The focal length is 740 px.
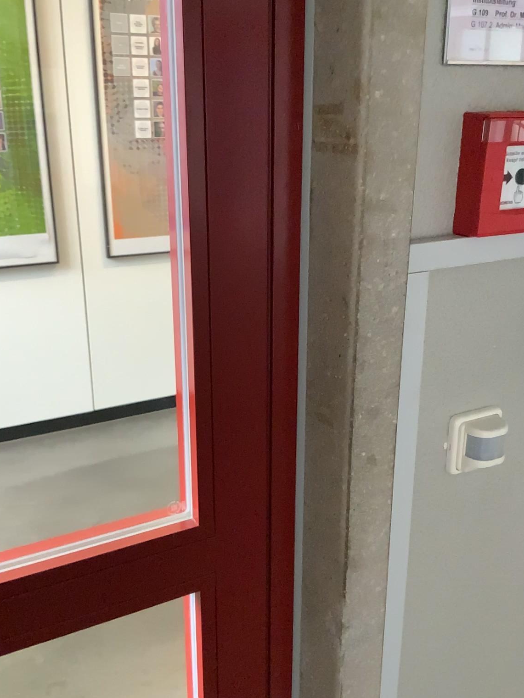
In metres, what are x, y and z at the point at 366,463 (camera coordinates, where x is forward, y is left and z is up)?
(0.89, -0.13, -0.14)

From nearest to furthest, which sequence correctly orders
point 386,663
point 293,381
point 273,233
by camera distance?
point 273,233 → point 293,381 → point 386,663

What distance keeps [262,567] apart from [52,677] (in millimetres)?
1492

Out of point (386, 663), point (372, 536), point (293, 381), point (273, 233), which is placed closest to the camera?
point (273, 233)

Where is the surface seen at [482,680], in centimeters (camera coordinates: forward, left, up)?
(119, -36, -54)

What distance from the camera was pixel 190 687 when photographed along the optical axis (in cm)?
97

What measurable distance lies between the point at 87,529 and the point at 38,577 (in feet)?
0.28

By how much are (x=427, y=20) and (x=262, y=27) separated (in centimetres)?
17

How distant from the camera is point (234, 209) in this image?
2.51 feet

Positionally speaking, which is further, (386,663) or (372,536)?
(386,663)

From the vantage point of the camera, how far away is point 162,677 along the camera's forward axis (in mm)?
2181

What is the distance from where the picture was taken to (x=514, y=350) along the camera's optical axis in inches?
38.7

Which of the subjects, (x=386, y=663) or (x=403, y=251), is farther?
(x=386, y=663)

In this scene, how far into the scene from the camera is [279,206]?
0.80m

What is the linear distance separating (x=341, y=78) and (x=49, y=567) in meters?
0.60

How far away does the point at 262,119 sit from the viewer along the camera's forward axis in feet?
2.48

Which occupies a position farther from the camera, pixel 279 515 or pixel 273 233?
pixel 279 515

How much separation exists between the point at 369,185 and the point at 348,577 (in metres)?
0.48

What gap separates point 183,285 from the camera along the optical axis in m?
0.77

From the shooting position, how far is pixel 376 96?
763mm

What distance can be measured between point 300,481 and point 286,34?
51 cm

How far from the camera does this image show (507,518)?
3.56 feet

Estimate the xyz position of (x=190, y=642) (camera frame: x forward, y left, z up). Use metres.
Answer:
(0.96, 0.09, -0.38)
